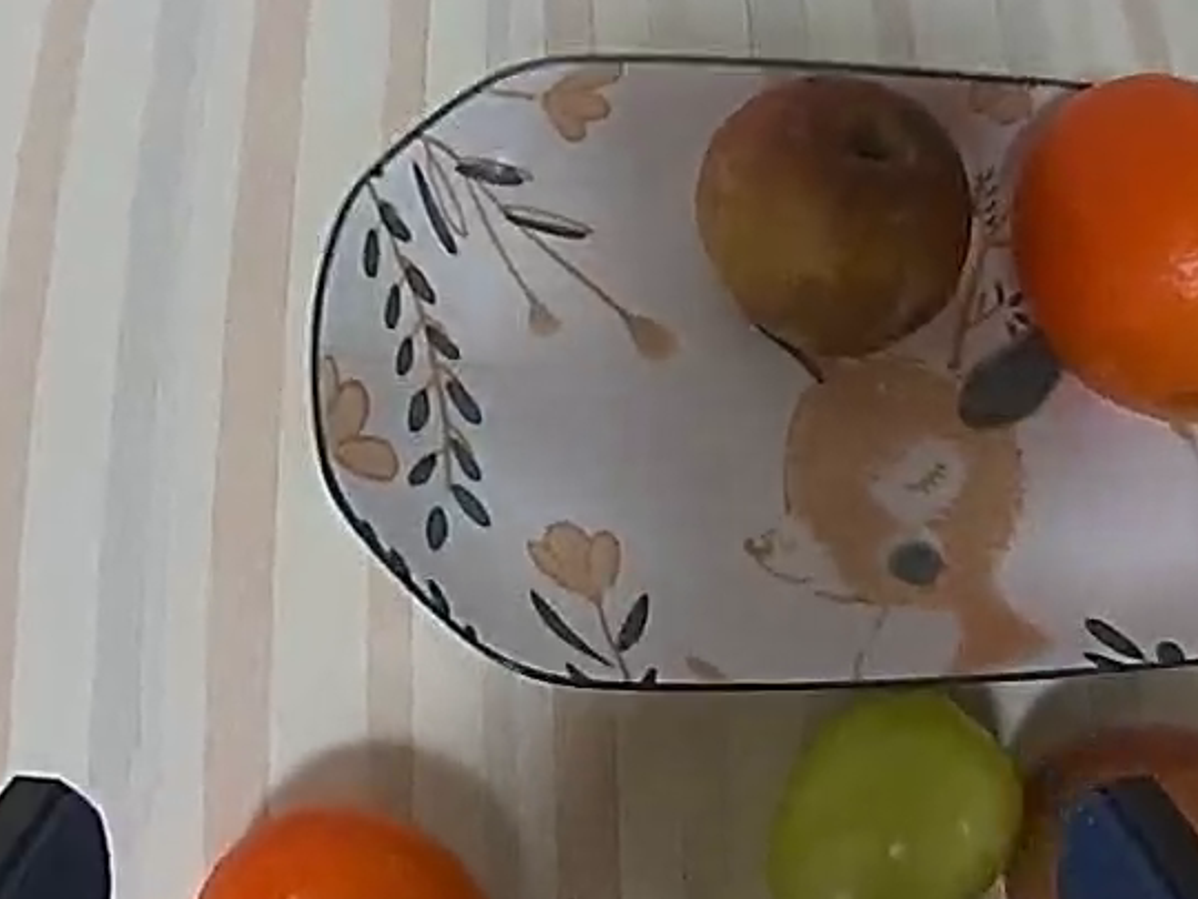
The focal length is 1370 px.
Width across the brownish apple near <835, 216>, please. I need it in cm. 6cm.
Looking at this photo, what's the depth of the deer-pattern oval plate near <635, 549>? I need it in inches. 12in.
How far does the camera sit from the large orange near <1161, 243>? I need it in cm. 28cm.
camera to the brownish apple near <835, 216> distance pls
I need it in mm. 288mm.
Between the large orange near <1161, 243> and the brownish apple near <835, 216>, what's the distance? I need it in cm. 7cm.
